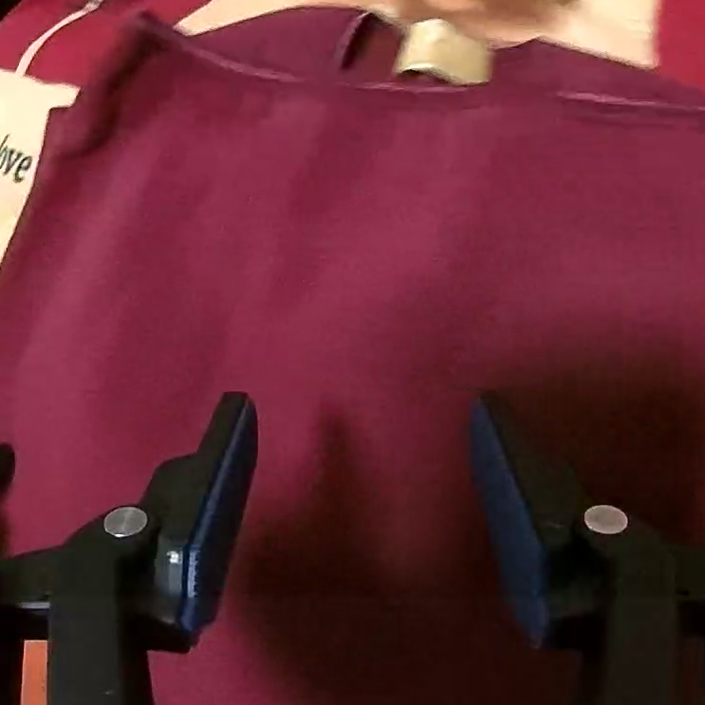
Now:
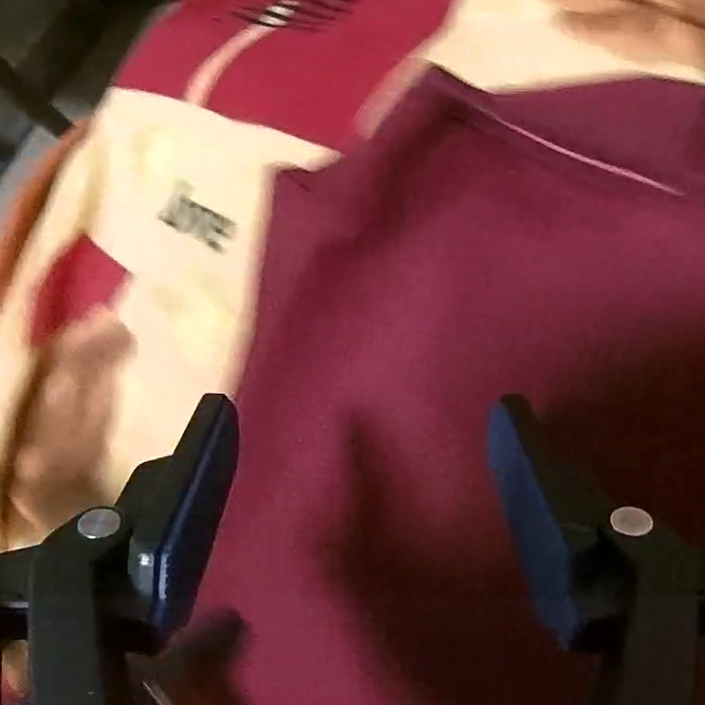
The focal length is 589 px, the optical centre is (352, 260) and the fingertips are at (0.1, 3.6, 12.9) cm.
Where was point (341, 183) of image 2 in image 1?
[77, 109]
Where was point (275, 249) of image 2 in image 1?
[40, 167]
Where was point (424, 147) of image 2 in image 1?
[131, 72]
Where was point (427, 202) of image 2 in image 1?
[136, 115]
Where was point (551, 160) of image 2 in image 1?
[220, 71]
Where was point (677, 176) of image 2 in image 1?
[313, 70]
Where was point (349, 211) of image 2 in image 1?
[80, 128]
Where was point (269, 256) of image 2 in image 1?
[36, 174]
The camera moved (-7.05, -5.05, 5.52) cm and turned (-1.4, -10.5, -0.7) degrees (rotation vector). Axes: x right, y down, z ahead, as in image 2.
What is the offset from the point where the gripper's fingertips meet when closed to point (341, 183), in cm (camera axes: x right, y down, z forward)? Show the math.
In image 1: (77, 109)
Lens distortion: too large to triangulate
Depth by eye ≈ 19.8 cm
Right of the camera = (x - centre x) * depth / focal length = (341 - 352) * 19.8 / 589 = -0.4 cm
Down from the camera = (y - centre y) * depth / focal length = (183 - 260) * 19.8 / 589 = -2.6 cm
Offset = (right, down, depth) - fingertips = (-0.4, -2.6, 19.8) - (0.1, 3.6, 12.9) = (-0.5, -6.2, 6.9) cm
Between the fingers? no
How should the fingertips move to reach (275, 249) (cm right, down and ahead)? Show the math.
In image 1: (40, 167)
Lens distortion: too large to triangulate
Depth by eye ≈ 20.8 cm
Right of the camera = (x - centre x) * depth / focal length = (275 - 352) * 20.8 / 589 = -2.7 cm
Down from the camera = (y - centre y) * depth / focal length = (249 - 260) * 20.8 / 589 = -0.4 cm
Offset = (right, down, depth) - fingertips = (-2.7, -0.4, 20.8) - (0.1, 3.6, 12.9) = (-2.8, -4.0, 7.9) cm
Between the fingers? no
